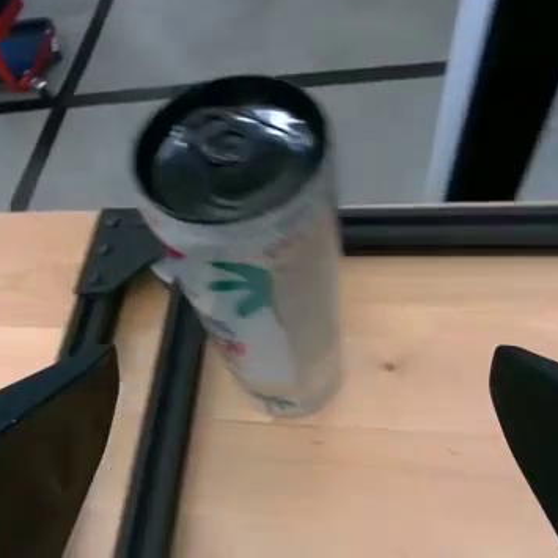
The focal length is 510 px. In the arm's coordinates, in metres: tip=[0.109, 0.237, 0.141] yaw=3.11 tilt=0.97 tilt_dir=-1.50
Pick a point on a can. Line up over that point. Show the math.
Can: at (231, 162)
Going straight down, the gripper lands at: (315, 510)
Gap right in the picture ≈ -0.013 m
Gap up in the picture ≈ 0.063 m
Picture right, in the arm's axes = (cos(yaw), sin(yaw)) = (cos(3.11), sin(3.11)) = (-1.000, 0.032)
Picture up, in the arm's axes = (-sin(yaw), cos(yaw)) = (-0.032, -1.000)
Move = gap right × picture right + gap up × picture up = -0.013 × (-1.000, 0.032) + 0.063 × (-0.032, -1.000) = (0.011, -0.063) m
New position = tip + move = (0.109, 0.237) + (0.011, -0.063) = (0.120, 0.174) m
Length of the move = √(0.011² + (-0.063)²) = 0.064 m
Lined up already (within 0.02 m)? 0.064 ≥ 0.02, so no
